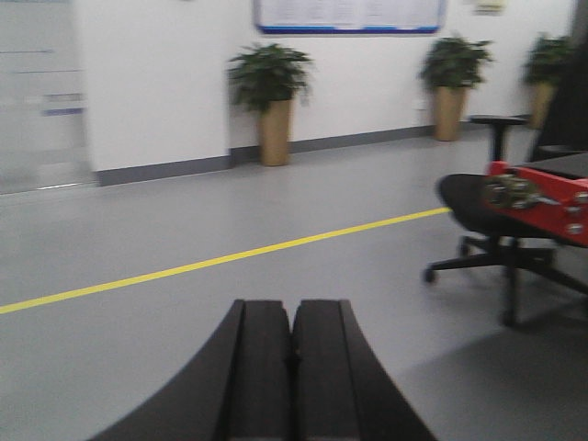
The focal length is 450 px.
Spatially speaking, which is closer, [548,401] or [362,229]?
[548,401]

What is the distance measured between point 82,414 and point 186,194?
1895 mm

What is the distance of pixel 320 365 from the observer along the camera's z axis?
0.304 ft

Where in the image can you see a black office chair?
(496, 216)

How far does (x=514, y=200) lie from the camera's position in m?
0.893

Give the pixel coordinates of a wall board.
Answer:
(349,14)

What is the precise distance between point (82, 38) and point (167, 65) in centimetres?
59.8

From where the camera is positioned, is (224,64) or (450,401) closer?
(450,401)

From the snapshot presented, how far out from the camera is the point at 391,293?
6.067 ft

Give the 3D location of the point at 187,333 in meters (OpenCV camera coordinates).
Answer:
(-0.340, 0.477, 1.611)

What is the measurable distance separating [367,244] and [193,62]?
207.4 cm

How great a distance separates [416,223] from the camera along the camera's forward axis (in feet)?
8.301

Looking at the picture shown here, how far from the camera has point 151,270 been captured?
2054mm

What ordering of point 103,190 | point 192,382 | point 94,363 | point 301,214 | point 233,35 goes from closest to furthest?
point 192,382 → point 94,363 → point 301,214 → point 103,190 → point 233,35

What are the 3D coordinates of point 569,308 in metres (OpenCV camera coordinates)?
(1.097, 0.416, 1.745)

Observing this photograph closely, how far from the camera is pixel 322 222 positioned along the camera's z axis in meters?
2.556

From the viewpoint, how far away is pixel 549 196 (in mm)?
836

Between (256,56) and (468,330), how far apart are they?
8.418ft

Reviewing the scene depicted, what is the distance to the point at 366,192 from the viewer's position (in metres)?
3.052
